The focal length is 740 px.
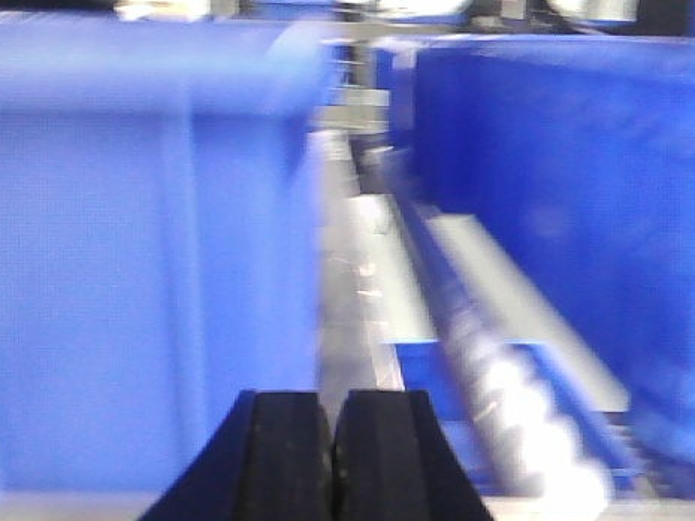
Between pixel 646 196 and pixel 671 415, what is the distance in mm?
94

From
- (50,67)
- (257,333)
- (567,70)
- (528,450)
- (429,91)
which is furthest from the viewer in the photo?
(429,91)

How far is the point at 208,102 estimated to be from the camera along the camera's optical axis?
0.672ft

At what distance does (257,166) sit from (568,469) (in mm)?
177

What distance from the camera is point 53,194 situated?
0.214 m

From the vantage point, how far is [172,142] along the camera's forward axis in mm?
211

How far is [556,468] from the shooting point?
11.80 inches

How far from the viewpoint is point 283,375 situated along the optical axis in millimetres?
264

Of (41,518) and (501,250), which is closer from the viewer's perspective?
(41,518)

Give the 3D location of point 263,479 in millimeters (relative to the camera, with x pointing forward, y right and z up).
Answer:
(90, -10, -26)

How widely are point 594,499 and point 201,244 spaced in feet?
0.569

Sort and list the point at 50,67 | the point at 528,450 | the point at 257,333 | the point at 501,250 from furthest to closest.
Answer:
the point at 501,250
the point at 528,450
the point at 257,333
the point at 50,67

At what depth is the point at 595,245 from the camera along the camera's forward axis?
388 millimetres

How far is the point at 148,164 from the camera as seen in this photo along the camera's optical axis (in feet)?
0.699

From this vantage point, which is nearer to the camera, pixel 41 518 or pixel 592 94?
pixel 41 518

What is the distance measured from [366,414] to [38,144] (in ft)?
0.488

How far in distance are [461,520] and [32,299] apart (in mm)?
179

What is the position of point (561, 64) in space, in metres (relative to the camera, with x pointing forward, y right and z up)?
(0.412, 0.118, 0.109)

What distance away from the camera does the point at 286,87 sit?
0.205m

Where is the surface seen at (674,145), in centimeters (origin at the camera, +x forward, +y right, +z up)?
(29.2, 12.6, 4.5)

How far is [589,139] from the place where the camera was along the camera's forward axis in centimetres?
38.2

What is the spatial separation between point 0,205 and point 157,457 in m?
0.101

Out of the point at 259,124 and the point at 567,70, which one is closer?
the point at 259,124
